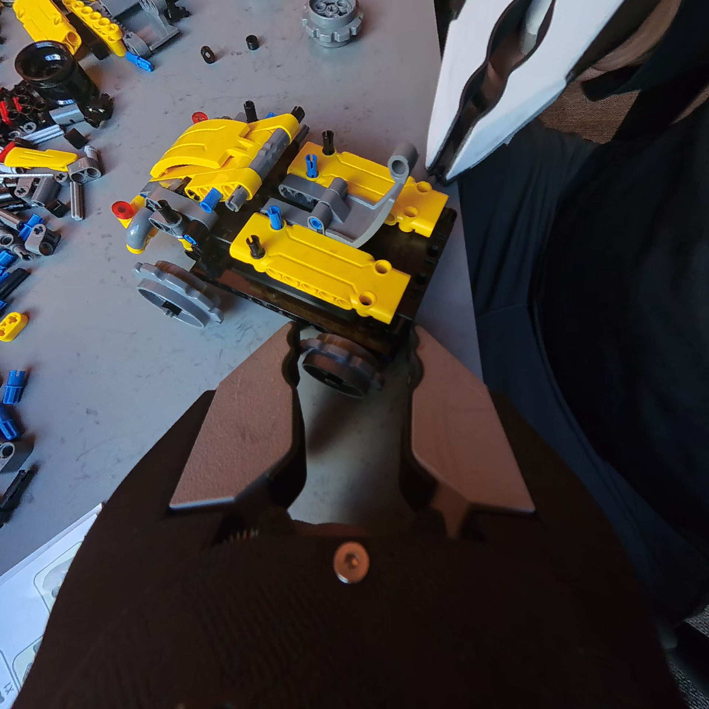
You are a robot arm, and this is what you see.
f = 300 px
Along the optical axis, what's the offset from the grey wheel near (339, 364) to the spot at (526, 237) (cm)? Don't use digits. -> seventeen centimetres
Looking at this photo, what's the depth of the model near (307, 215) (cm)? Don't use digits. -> thirteen centimetres
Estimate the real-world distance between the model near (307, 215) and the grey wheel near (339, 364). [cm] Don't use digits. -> seven centimetres
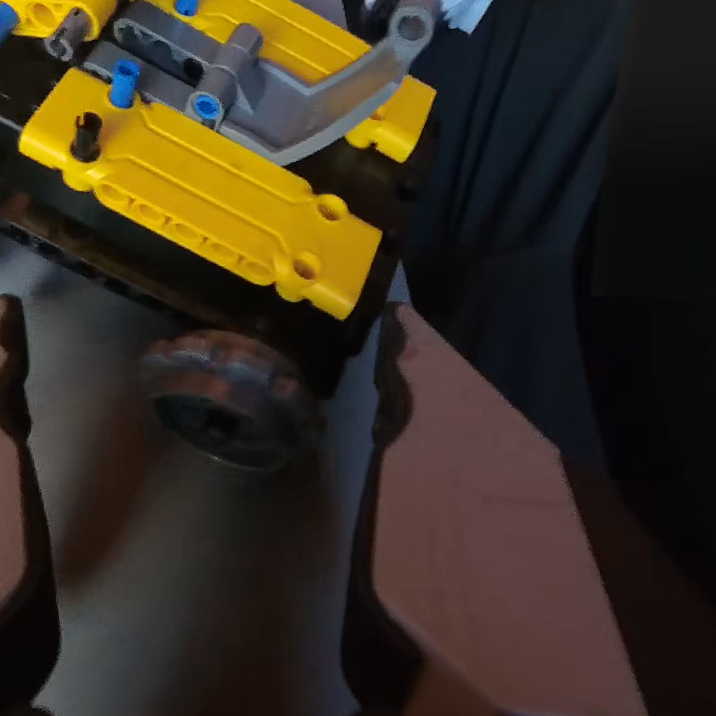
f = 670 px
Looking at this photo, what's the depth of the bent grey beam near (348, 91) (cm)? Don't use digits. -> fourteen centimetres
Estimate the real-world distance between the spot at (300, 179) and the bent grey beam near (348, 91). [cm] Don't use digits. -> two centimetres
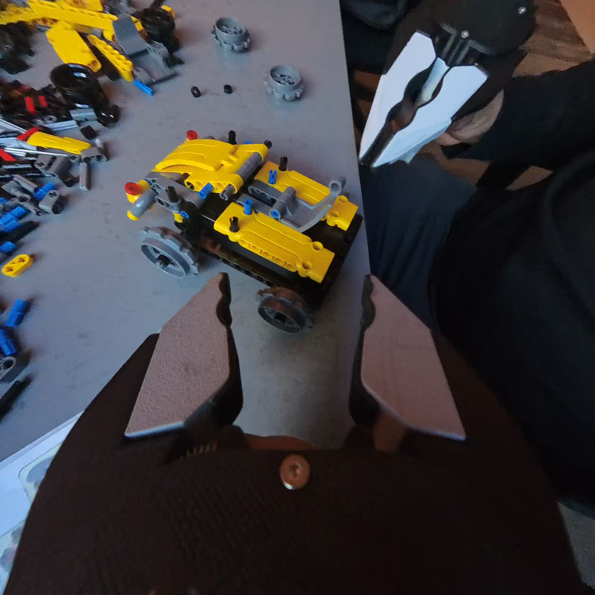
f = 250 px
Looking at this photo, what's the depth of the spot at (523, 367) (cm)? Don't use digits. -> twenty-two centimetres
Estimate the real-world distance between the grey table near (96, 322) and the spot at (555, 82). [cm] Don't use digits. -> forty-five centimetres
